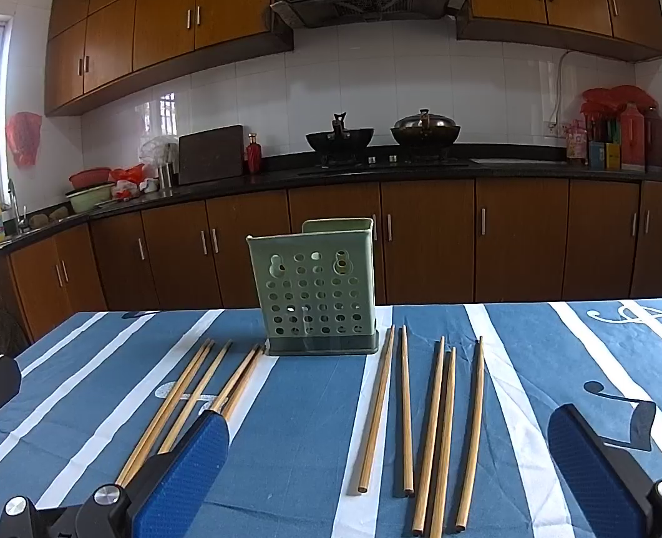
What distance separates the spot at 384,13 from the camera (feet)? 5.4 feet
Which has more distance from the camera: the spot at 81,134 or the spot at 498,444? the spot at 81,134
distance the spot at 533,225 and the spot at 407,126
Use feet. 2.3 feet
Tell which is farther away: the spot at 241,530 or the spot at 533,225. the spot at 533,225
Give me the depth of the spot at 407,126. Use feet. 5.3 feet
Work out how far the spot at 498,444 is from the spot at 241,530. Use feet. 0.7 feet
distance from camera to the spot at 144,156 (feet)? 7.0 feet
